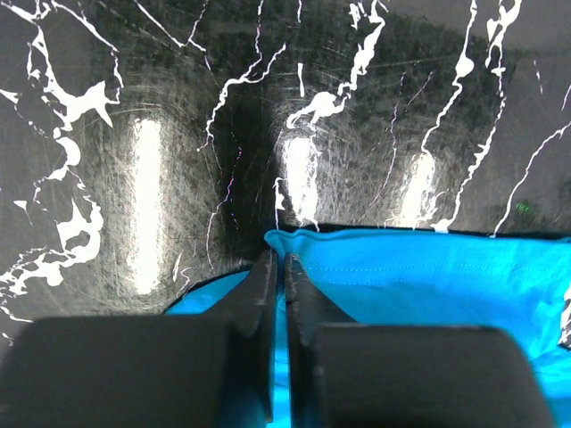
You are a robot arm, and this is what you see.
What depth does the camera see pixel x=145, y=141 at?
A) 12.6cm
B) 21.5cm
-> A)
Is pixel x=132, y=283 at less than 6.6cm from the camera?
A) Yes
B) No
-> B)
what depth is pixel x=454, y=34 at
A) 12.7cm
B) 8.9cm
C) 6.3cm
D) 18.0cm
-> A)
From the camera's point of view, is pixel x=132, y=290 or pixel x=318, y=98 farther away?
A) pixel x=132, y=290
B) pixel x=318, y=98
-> A)
